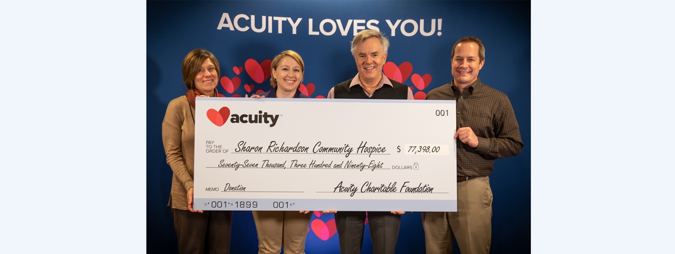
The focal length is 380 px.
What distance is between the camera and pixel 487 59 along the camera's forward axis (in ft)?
10.2

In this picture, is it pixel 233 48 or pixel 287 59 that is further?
pixel 233 48

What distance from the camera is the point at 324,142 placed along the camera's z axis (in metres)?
2.38

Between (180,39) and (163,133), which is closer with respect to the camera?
(163,133)

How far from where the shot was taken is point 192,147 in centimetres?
246

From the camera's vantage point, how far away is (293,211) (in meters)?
2.49

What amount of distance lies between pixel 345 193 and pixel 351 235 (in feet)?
0.97

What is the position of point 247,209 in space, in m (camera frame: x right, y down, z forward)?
(-0.56, 0.51, 2.39)

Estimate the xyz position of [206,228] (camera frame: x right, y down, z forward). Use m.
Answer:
(-0.87, 0.68, 2.55)

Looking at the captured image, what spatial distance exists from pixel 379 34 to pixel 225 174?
1.35 metres

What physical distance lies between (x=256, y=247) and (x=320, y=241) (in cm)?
55

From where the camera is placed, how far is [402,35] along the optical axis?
10.2ft

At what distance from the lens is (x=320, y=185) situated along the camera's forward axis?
7.84 ft

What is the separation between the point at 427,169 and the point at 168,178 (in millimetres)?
2095

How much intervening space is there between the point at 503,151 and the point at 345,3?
1661mm

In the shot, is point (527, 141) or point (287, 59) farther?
point (527, 141)

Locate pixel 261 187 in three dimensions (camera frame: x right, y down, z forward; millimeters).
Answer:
(-478, 380, 2396)

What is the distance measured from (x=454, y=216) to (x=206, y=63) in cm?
188

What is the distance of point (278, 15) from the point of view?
10.1 ft

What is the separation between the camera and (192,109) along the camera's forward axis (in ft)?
8.03

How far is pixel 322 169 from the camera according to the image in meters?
2.39
